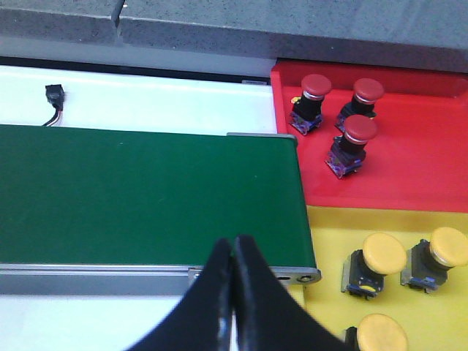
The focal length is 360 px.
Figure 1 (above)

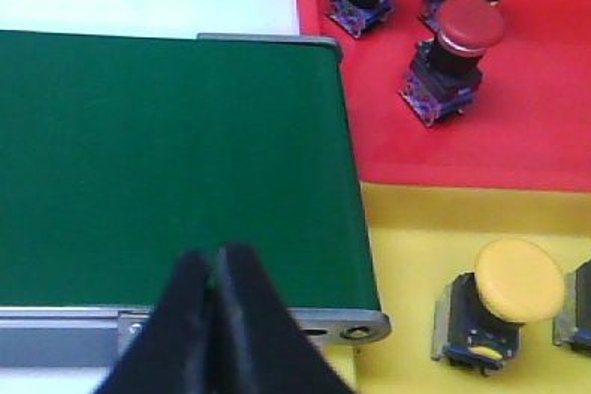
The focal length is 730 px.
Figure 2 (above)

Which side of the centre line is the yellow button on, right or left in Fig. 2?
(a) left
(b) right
b

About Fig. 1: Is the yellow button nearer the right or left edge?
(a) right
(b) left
a

